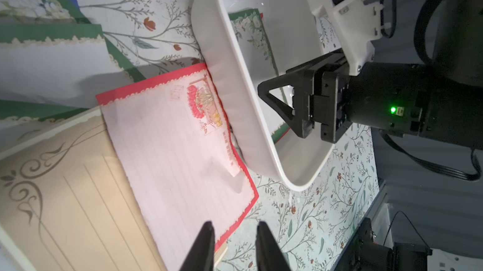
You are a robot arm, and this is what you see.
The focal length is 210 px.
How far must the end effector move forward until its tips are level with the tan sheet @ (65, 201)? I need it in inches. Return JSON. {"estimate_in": 1.3}
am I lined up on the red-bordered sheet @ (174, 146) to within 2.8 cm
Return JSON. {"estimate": false}
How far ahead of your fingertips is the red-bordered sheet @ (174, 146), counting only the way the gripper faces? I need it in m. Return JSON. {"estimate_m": 0.095}
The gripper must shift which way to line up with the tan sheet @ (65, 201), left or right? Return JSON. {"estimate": "left"}
